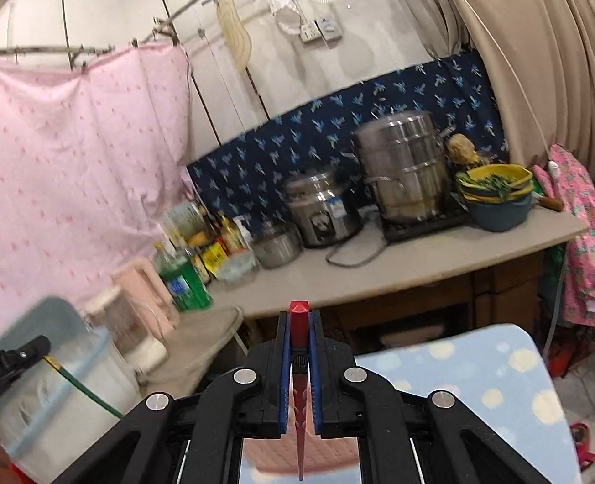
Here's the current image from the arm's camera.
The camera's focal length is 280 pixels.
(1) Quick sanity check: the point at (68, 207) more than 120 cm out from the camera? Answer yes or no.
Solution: No
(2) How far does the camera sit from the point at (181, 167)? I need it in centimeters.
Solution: 126.7 cm
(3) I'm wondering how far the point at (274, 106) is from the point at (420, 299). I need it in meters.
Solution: 1.021 m
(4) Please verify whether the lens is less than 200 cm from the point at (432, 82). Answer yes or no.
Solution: Yes
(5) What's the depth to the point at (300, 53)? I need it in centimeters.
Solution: 107.7 cm
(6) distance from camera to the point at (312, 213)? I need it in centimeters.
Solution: 96.6 cm
